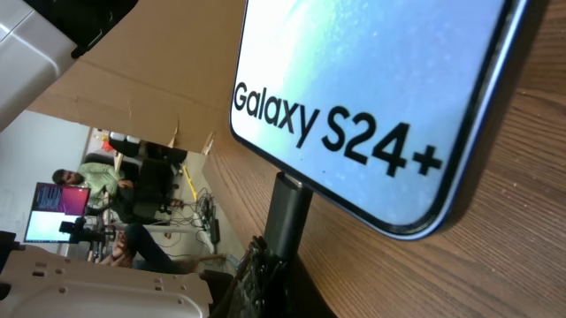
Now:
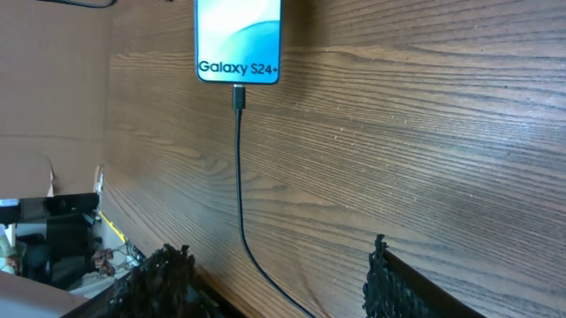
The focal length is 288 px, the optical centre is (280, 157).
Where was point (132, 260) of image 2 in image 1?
[197, 218]
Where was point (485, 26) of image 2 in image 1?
out of view
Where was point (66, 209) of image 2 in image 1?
[160, 156]
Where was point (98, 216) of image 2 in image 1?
[181, 170]
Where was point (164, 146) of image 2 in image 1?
hidden
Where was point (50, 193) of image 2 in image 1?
[171, 145]
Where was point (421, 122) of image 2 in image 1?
out of view
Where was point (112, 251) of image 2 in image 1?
[184, 204]
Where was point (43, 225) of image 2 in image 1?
[140, 163]
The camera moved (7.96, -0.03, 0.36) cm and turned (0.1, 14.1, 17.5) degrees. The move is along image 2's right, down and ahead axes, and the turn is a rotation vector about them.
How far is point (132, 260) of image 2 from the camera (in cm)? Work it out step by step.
In image 1: (197, 218)
Lens distortion: small
With the camera's turn undone = (197, 218) rotated by (-0.1, -14.1, -17.5) degrees = (140, 261)
Parallax in x = 140 − 132 = 8 px, too small to triangulate
Estimated depth ≈ 237.8 cm
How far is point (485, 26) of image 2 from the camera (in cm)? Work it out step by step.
In image 1: out of view, so can't triangulate
Estimated depth ≈ 21.8 cm
